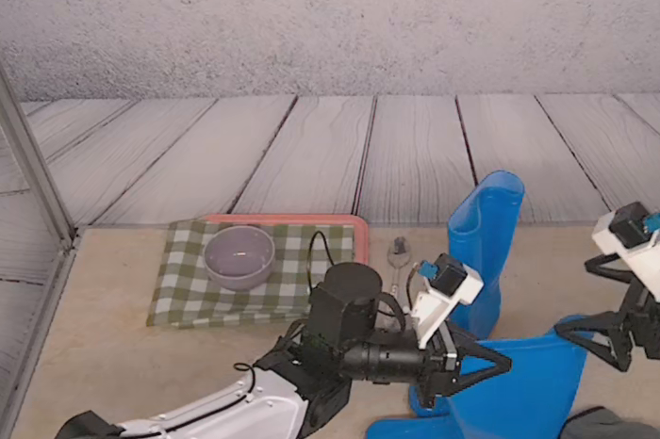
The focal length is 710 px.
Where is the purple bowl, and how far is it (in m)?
(234, 258), 1.142 m
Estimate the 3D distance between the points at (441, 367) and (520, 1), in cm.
55.5
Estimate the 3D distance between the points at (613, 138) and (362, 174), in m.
0.408
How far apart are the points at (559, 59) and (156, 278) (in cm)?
70.7
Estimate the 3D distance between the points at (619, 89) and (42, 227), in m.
0.966
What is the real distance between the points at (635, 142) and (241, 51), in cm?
63.8
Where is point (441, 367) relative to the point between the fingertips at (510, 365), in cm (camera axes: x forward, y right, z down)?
-5.6, -7.9, -0.5
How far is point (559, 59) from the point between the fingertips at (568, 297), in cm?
44.1
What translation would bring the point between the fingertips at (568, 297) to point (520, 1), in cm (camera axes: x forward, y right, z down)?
21.3, -0.3, -39.7
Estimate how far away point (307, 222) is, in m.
1.234
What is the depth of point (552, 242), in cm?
121.2
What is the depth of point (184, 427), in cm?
53.9
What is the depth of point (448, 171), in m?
1.186
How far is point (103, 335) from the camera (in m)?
1.093
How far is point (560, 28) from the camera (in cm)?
99.5
